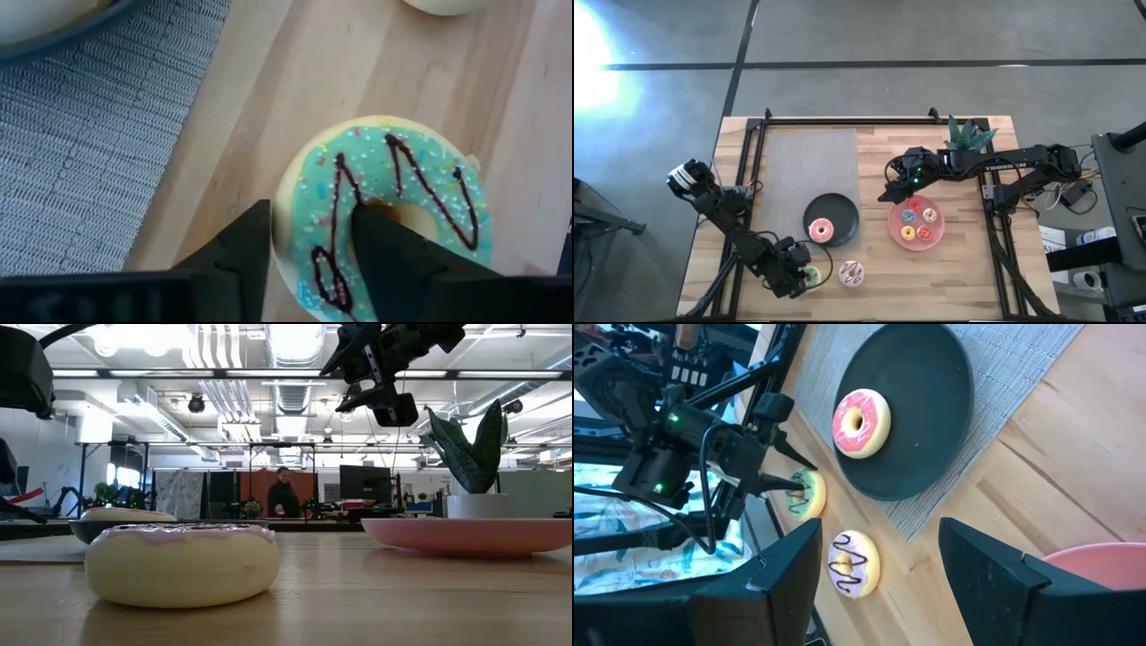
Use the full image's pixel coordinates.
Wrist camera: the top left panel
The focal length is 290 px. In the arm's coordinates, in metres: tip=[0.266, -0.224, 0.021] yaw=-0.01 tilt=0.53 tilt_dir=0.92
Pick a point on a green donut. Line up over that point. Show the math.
Green donut: pixel (393, 197)
Where the gripper would land: (315, 214)
Error right in the picture ≈ 0.018 m
Error up in the picture ≈ 0.007 m
Picture right, in the arm's axes = (cos(yaw), sin(yaw)) = (cos(-0.01), sin(-0.01)) = (1.000, -0.010)
Picture up, in the arm's axes = (-sin(yaw), cos(yaw)) = (0.010, 1.000)
Move = error right × picture right + error up × picture up = 0.018 × (1.000, -0.010) + 0.007 × (0.010, 1.000) = (0.018, 0.007) m
Target = tip + move = (0.266, -0.224) + (0.018, 0.007) = (0.284, -0.217) m
Length of the move = √(0.018² + 0.007²) = 0.019 m
Lined up to begin with (within 0.02 m)? 0.019 < 0.02, so yes
